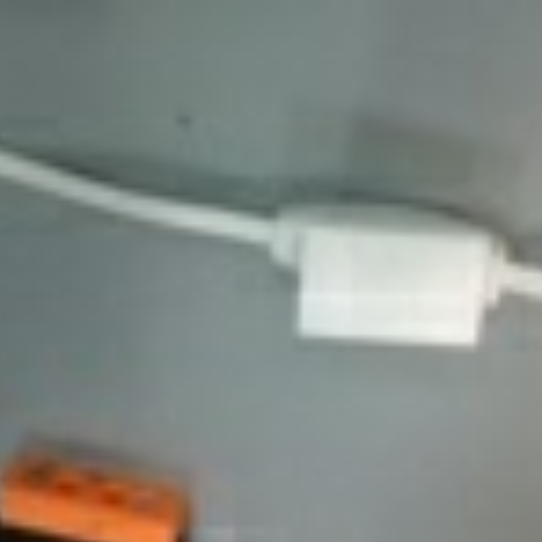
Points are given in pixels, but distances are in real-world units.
The estimated distance from point (194,32) to point (69,421) is 5.3 inches.
In this image, the depth of point (201,267) is roughly 12.1 inches.
The image puts point (208,355) at a depth of 12.6 inches.
Point (201,267) lies at a distance from point (333,179) of about 1.9 inches.
Point (194,32) appears at a camera distance of 10.9 inches.
From the viewpoint of this photo, point (333,179) is 11.2 inches away.
As for point (25,450) and point (384,142), the farther away is point (25,450).
The image puts point (69,421) at a depth of 13.5 inches.
